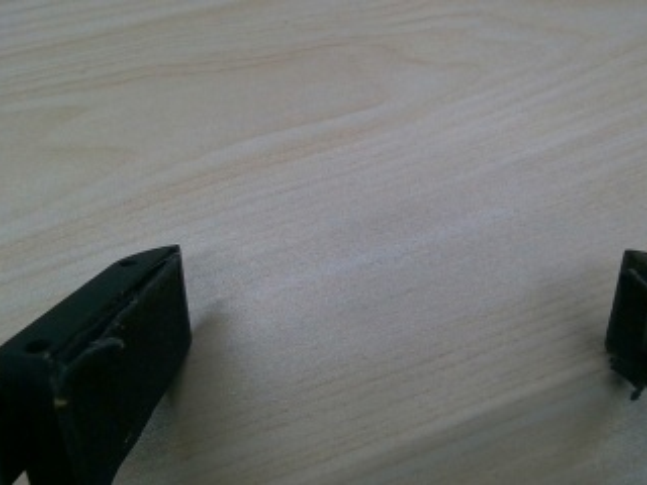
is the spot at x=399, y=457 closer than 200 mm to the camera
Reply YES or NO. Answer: YES.
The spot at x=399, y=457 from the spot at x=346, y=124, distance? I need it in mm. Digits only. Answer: 89
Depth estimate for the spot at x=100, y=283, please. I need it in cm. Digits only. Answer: 7.7
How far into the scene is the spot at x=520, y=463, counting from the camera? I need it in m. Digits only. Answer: 0.088
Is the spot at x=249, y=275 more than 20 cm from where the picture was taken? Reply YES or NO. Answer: NO.
